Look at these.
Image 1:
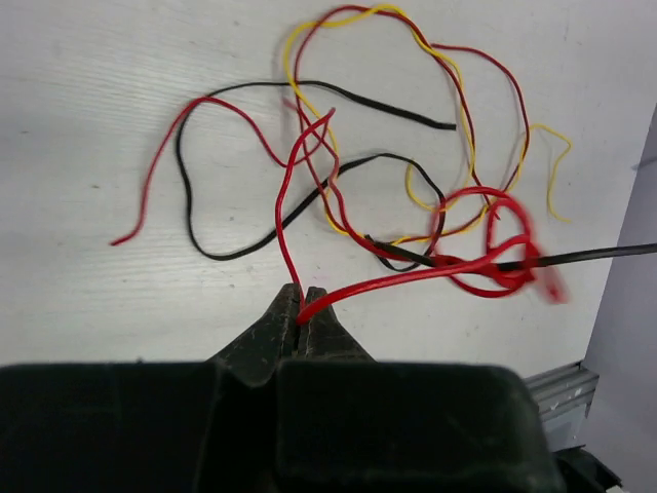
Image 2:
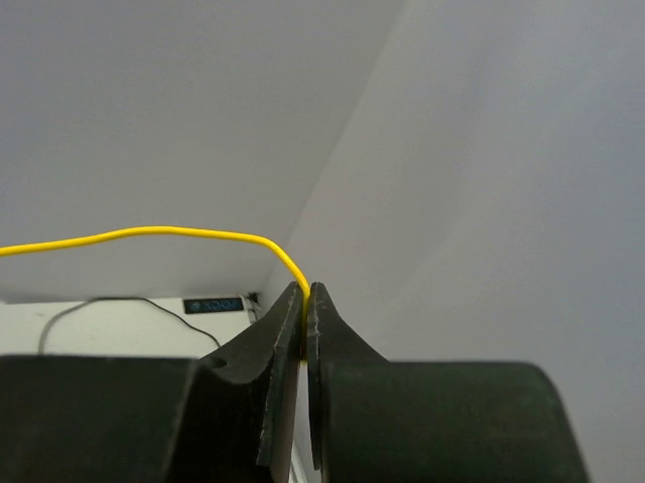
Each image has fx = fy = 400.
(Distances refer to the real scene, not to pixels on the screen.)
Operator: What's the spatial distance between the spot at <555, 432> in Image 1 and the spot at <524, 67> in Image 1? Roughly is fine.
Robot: 64 centimetres
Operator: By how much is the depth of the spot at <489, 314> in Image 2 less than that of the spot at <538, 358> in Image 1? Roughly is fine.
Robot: 28 centimetres
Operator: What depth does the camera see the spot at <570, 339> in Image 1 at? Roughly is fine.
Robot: 66 centimetres
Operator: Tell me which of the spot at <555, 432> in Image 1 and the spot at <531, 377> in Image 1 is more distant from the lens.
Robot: The spot at <555, 432> in Image 1
